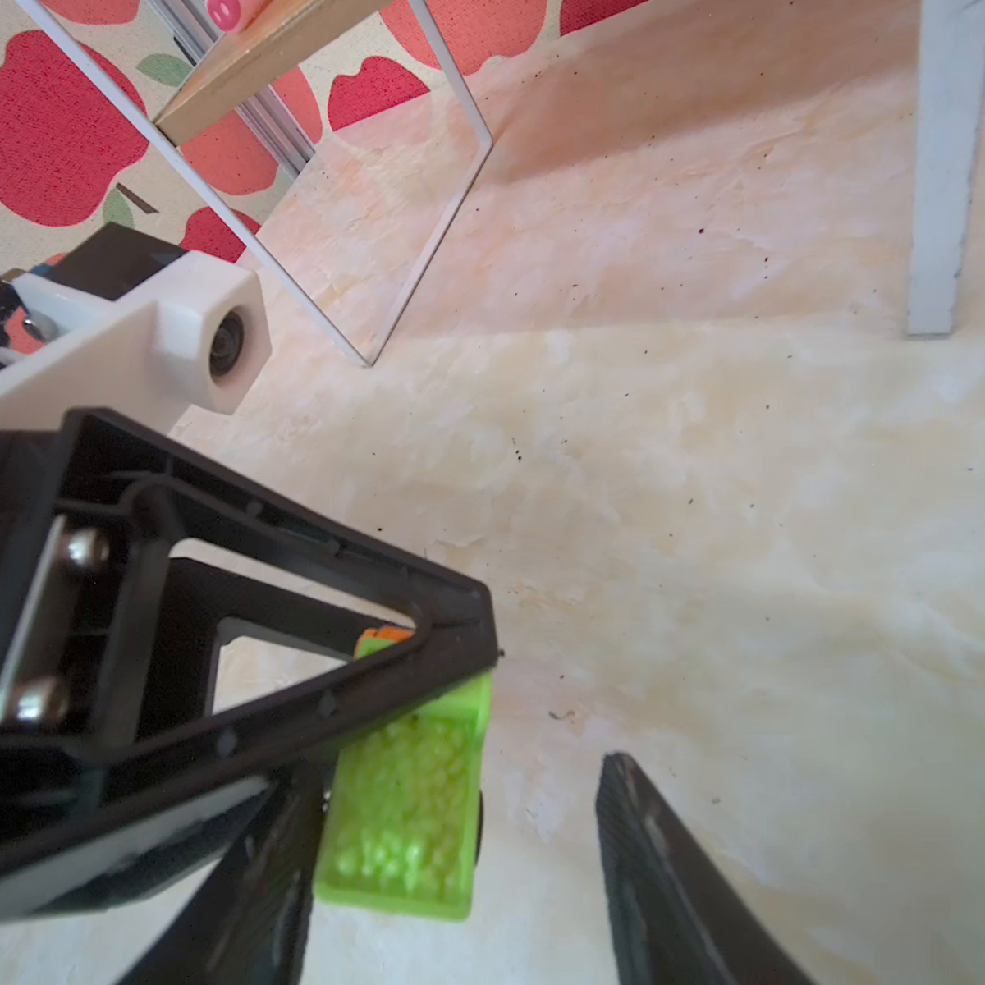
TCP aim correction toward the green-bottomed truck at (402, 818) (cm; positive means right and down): -0.9, 0.2
